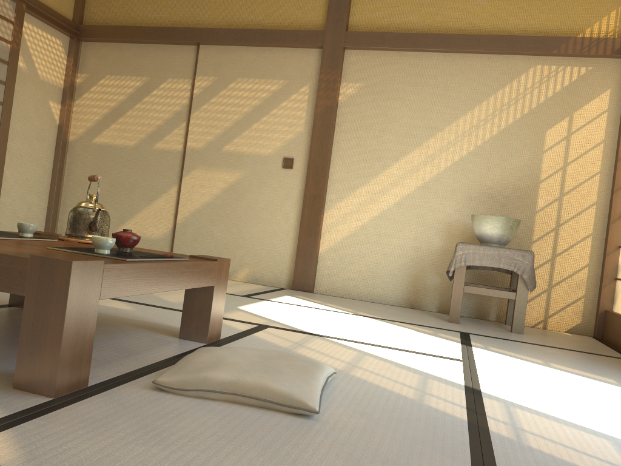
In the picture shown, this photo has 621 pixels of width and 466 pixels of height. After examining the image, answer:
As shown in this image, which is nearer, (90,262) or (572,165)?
(90,262)

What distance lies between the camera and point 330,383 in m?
1.83

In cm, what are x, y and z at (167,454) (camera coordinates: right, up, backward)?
(-30, -46, -112)

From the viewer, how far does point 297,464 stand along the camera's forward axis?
1.15 metres

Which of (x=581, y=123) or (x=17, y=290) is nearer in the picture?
(x=17, y=290)

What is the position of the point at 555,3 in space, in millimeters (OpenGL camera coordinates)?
(2026, 1896, -4442)

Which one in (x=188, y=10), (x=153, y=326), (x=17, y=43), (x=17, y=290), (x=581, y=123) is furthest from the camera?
(x=188, y=10)

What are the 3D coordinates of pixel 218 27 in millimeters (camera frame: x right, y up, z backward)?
(-892, 1998, -5220)

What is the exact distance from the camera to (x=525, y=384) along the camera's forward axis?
2.20 m

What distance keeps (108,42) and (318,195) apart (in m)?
2.81

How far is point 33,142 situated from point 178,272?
419 cm

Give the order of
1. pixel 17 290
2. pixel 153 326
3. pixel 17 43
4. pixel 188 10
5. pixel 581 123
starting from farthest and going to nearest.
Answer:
1. pixel 188 10
2. pixel 17 43
3. pixel 581 123
4. pixel 153 326
5. pixel 17 290

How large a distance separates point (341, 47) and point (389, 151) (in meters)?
1.04

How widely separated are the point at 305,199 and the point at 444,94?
1503 mm

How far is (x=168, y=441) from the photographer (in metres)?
1.18

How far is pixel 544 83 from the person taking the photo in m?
4.44

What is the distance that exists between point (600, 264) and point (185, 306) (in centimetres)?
349

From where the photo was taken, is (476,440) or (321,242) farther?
(321,242)

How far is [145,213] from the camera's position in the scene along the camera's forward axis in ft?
17.6

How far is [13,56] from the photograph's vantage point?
4793 millimetres

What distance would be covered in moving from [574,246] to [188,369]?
373 centimetres

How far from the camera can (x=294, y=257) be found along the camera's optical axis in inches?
194

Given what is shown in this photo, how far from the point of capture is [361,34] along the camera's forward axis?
4782mm
